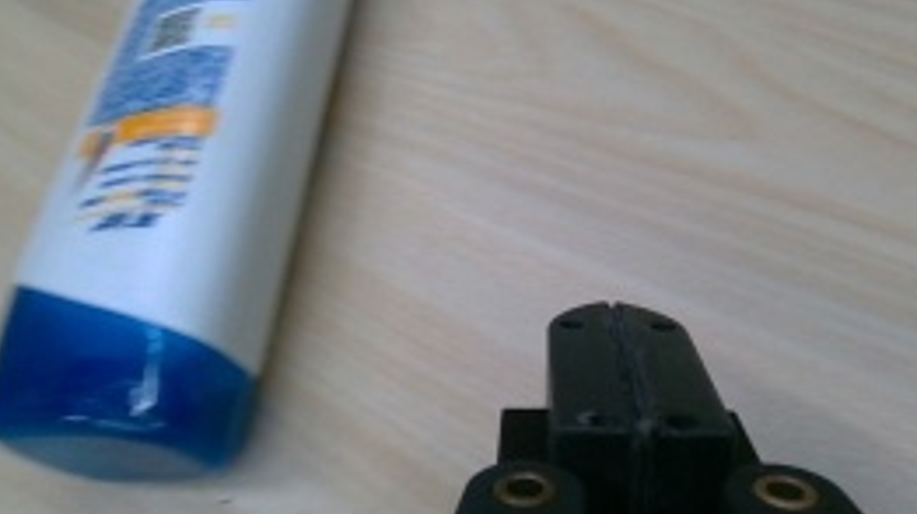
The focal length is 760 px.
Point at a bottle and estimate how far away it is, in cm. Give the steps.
Position in the image: (187, 166)
Edge pixels: (75, 147), (303, 204)
Apparent size = sqrt((303 - 75)^2 + (204 - 147)^2) = 235 px
Actual size: about 4.9 cm
Depth = focal length * actual size / apparent size = 760 * 4.9 / 235 = 15.8 cm
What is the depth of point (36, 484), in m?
0.163
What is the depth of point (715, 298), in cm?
15.8
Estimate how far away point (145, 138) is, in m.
0.158
